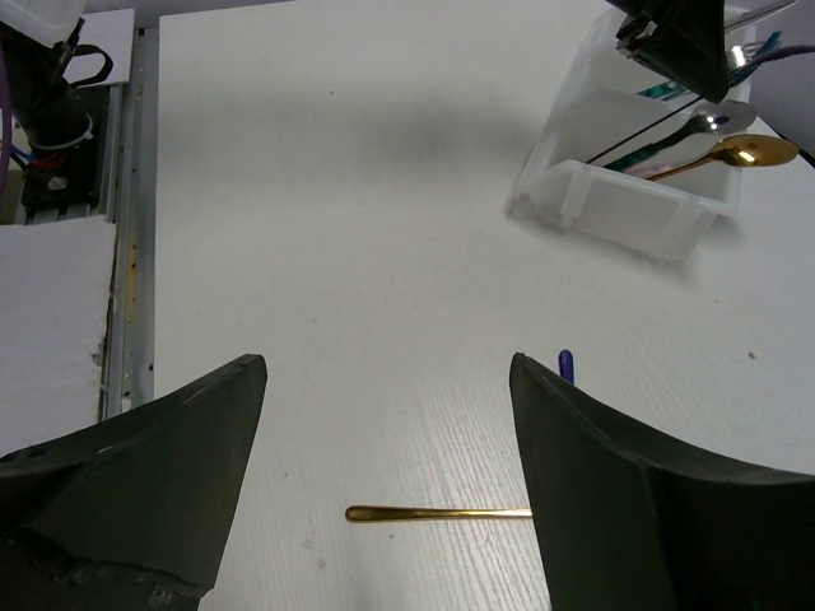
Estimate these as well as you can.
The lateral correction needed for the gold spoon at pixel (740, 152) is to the right.
